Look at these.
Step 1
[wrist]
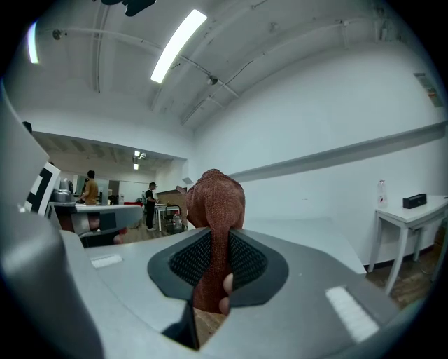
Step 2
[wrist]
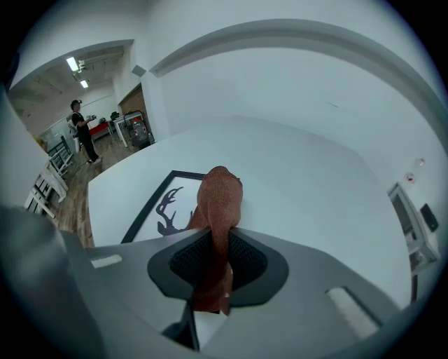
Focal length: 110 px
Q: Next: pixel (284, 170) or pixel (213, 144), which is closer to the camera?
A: Pixel (284, 170) is in front.
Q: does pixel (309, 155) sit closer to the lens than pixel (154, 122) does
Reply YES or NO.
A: YES.
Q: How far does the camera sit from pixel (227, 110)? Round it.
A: I'd estimate 89 centimeters.
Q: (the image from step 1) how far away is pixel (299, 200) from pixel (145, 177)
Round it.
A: Somewhere around 632 centimeters.
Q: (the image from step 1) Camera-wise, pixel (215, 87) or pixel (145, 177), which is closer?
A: Pixel (215, 87).
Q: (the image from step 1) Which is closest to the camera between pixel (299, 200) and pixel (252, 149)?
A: Pixel (299, 200) is in front.
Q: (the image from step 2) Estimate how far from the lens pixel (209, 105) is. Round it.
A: It's roughly 98 centimeters from the lens.
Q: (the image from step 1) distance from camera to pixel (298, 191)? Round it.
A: Approximately 111 centimeters.
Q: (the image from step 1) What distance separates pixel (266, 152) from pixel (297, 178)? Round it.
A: The distance is about 51 centimeters.
